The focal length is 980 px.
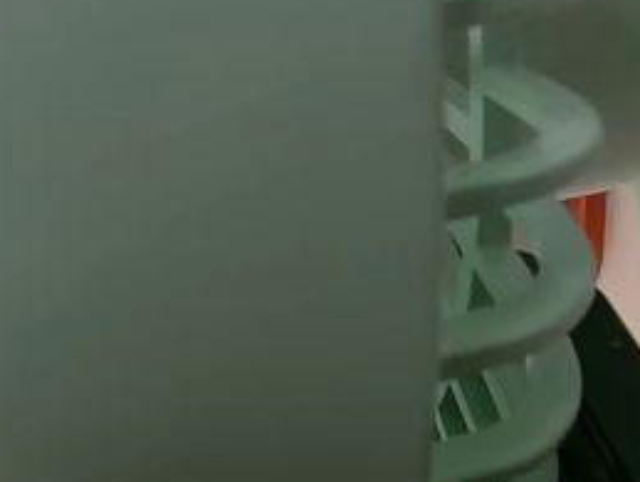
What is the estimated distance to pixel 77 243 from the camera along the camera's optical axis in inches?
2.10

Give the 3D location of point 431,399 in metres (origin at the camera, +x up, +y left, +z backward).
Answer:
(-0.009, -0.006, -0.057)

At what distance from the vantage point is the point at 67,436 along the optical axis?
0.177 feet

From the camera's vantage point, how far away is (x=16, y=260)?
2.09 inches

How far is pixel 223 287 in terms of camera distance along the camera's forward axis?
0.179 ft

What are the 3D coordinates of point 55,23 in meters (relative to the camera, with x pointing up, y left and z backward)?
(0.012, 0.015, -0.054)

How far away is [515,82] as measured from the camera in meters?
0.067

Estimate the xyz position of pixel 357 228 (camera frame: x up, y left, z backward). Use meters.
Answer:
(0.001, -0.002, -0.056)

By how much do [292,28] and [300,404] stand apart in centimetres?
2.1

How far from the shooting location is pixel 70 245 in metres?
0.053

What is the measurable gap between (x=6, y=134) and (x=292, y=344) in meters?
0.020

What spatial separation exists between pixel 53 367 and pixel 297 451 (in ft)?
0.048

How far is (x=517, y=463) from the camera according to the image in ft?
0.214

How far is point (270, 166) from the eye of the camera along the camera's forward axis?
0.180 ft

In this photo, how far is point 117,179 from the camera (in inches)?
2.12
